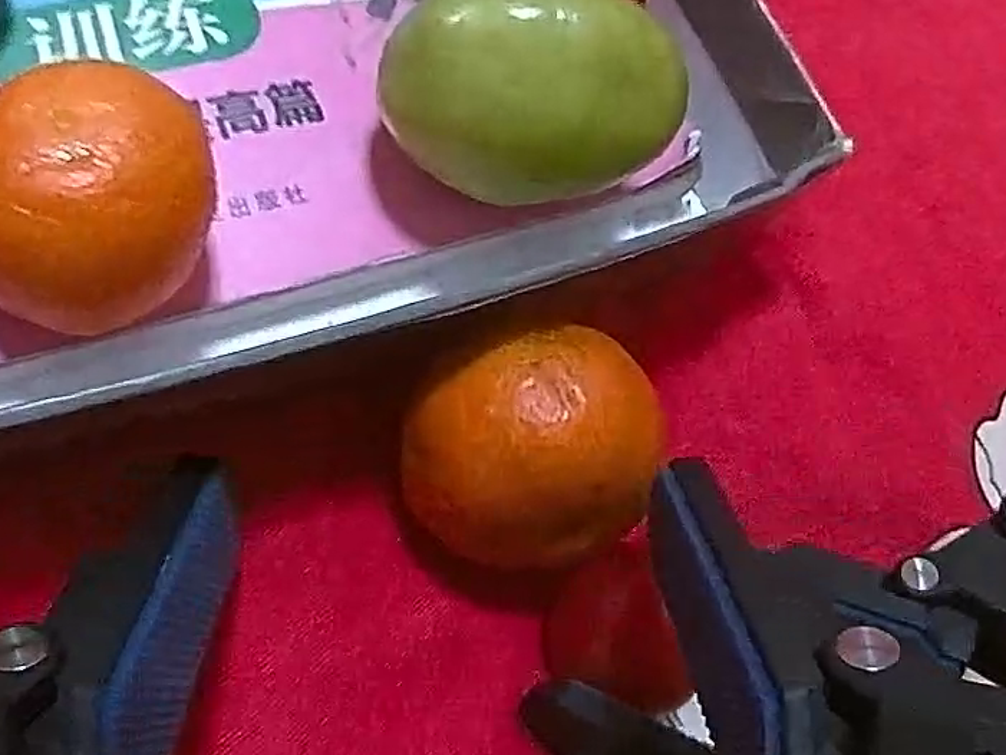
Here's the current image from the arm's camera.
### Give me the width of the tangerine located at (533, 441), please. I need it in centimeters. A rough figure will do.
4

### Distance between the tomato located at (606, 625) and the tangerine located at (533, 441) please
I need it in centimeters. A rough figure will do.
4

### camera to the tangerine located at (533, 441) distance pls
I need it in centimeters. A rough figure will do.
12

